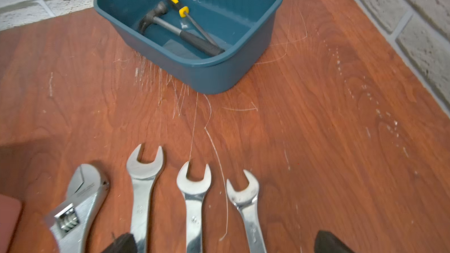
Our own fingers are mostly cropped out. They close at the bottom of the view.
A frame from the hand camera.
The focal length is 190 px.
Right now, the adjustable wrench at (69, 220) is 18.0 cm from the gripper tips.
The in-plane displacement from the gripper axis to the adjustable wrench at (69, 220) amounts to 15.6 cm to the left and 6.2 cm down.
